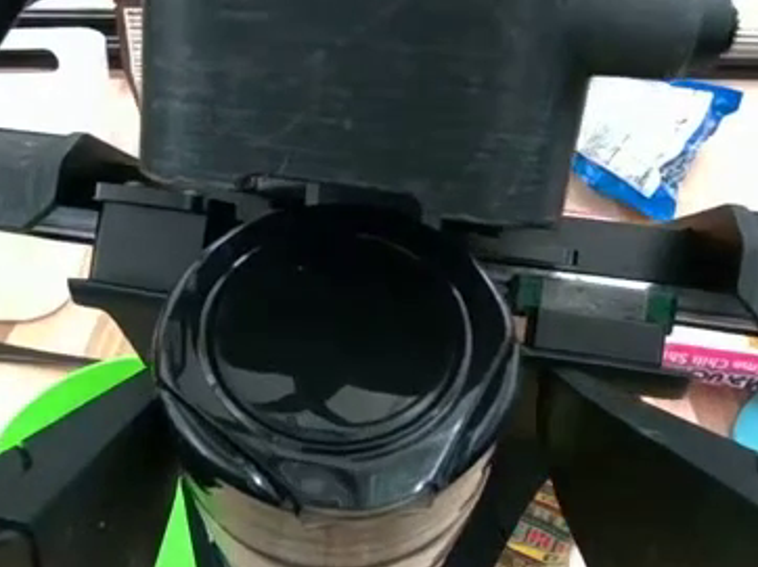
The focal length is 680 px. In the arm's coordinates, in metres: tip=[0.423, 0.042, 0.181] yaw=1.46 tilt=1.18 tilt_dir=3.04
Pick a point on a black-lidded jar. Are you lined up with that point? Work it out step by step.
Black-lidded jar: at (336, 358)
Going straight down, the gripper lands at: (369, 393)
Gap right in the image: about -0.007 m
Gap up in the image: about -0.014 m, ignoring height (the point only appears above the landing spot because of the viewpoint)
Image right, in the arm's axes = (cos(yaw), sin(yaw)) = (cos(1.46), sin(1.46)) = (0.111, 0.994)
Image up, in the arm's axes = (-sin(yaw), cos(yaw)) = (-0.994, 0.111)
Move = gap right * image right + gap up * image up = -0.007 * (0.111, 0.994) + (-0.014) * (-0.994, 0.111) = (0.013, -0.009) m
New position = tip + move = (0.423, 0.042) + (0.013, -0.009) = (0.436, 0.033) m
Length of the move = sqrt(0.013^2 + (-0.009)^2) = 0.016 m
Lined up (within 0.02 m)? 0.016 < 0.02, so yes
